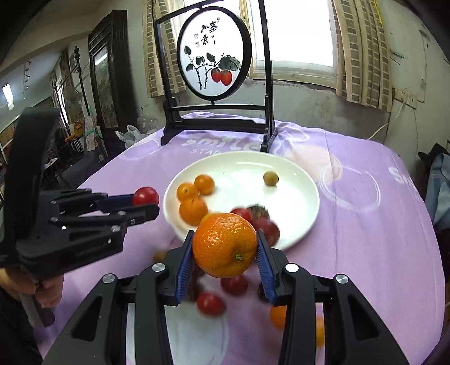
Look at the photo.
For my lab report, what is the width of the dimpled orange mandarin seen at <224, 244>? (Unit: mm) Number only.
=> 40
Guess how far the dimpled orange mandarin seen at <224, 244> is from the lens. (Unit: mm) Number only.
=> 95
